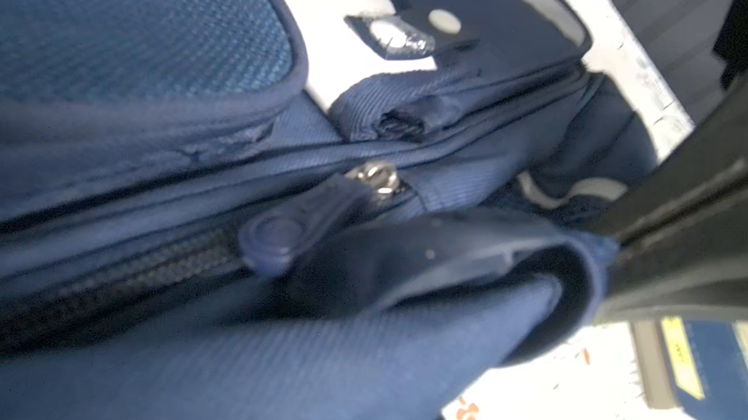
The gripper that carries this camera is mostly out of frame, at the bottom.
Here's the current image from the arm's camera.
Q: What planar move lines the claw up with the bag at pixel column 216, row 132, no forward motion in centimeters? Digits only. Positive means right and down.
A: -2.3, -6.6
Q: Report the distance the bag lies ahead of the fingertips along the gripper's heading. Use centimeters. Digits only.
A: 0.8
